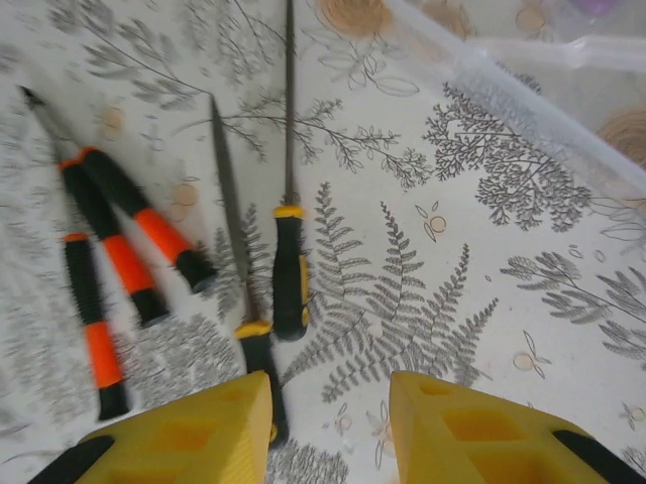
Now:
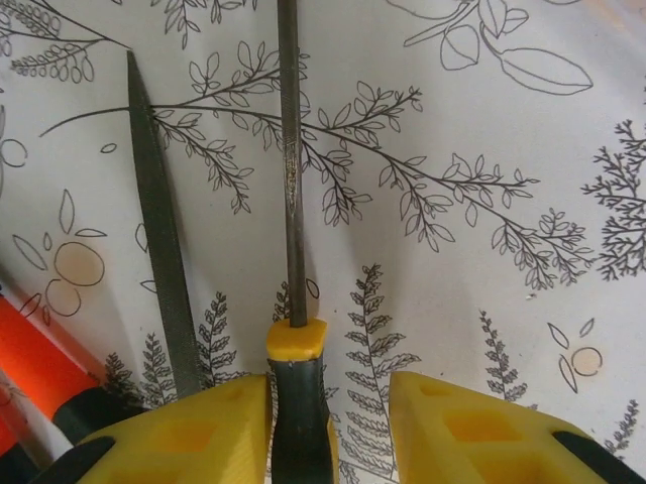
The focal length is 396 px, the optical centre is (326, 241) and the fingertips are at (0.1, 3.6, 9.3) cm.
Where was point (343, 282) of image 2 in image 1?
[311, 192]
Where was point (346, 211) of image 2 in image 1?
[311, 157]
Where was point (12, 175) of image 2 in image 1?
[157, 155]
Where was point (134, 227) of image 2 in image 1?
[213, 174]
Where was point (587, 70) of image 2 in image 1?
[415, 84]
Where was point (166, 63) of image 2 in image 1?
[227, 99]
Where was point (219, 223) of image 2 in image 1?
[252, 168]
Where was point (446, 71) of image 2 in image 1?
[352, 90]
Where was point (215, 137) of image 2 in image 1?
[249, 129]
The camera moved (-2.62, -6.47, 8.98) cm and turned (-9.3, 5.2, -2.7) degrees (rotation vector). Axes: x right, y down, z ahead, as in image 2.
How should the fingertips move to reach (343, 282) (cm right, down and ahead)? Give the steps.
Match in image 1: (311, 192)
Lens distortion: small
Corrected for the turn = (311, 192) rotated by (9.3, -5.2, 2.7) degrees = (278, 123)
Disparity in y = 123 − 282 = -159 px
Pixels from centre = 123 − 241 = -118 px
Depth = (focal length × move down − pixels from centre × move ahead) ÷ disparity = (396 × (-6.47) − (-118) × 8.98) ÷ (-159) = (-2562.12 − (-1059.64)) ÷ (-159) = -1502.48 ÷ (-159) = 9.4 cm
Right of the camera = (x − centre x) × depth ÷ focal length = (343 − 326) × 9.4 ÷ 396 = 0.4 cm
Down from the camera = (y − centre y) × depth ÷ focal length = (282 − 241) × 9.4 ÷ 396 = 1.0 cm
Offset = (right, down, depth) − fingertips = (0.4, 1.0, 9.4) − (0.1, 3.6, 9.3) = (0.3, -2.6, 0.1) cm
Between the fingers? no
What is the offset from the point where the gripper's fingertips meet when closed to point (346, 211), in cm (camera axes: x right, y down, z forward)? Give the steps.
Match in image 1: (311, 157)
Lens distortion: small
Corrected for the turn = (311, 157) rotated by (9.3, -5.2, 2.7) degrees = (279, 84)
Disparity in y = 84 − 211 = -127 px
Pixels from centre = 84 − 241 = -157 px
Depth = (focal length × move down − pixels from centre × move ahead) ÷ disparity = (396 × (-6.47) − (-157) × 8.98) ÷ (-127) = (-2562.12 − (-1409.86)) ÷ (-127) = -1152.26 ÷ (-127) = 9.1 cm
Right of the camera = (x − centre x) × depth ÷ focal length = (346 − 326) × 9.1 ÷ 396 = 0.5 cm
Down from the camera = (y − centre y) × depth ÷ focal length = (211 − 241) × 9.1 ÷ 396 = -0.7 cm
Offset = (right, down, depth) − fingertips = (0.5, -0.7, 9.1) − (0.1, 3.6, 9.3) = (0.4, -4.3, -0.2) cm
Between the fingers? no
